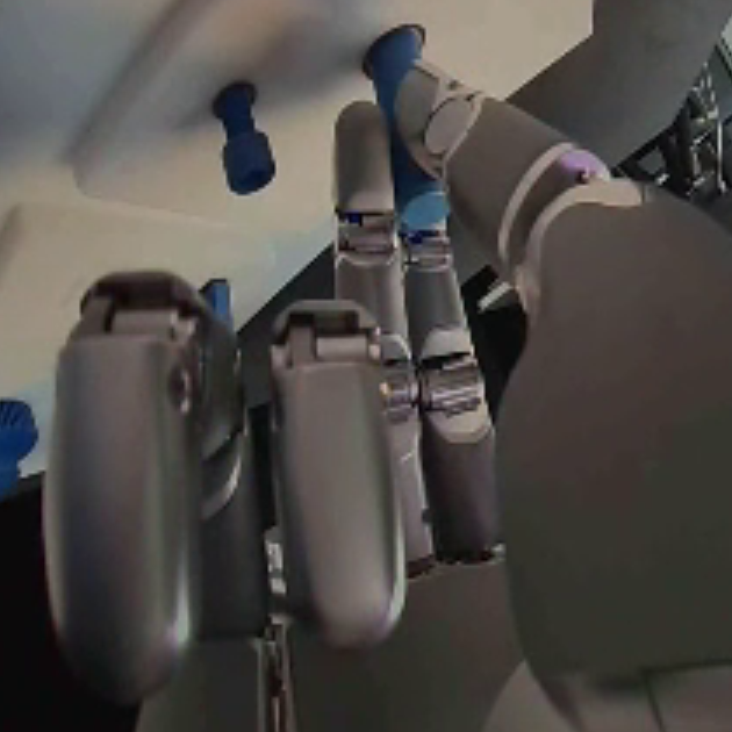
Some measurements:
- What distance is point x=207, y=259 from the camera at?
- Seen from the camera, point x=207, y=259 lies at a depth of 7.3 inches.
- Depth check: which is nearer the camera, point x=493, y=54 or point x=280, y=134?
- Of point x=493, y=54 and point x=280, y=134, the camera is closer to point x=280, y=134.
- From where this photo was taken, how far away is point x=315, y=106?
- The distance from the camera to point x=315, y=106 is 5.4 inches.
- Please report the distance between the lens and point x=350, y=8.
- Point x=350, y=8 has a depth from the camera of 4.2 inches.
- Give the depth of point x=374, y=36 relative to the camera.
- Along the camera's viewing axis, point x=374, y=36 is 4.8 inches out.
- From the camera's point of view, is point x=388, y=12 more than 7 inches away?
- no
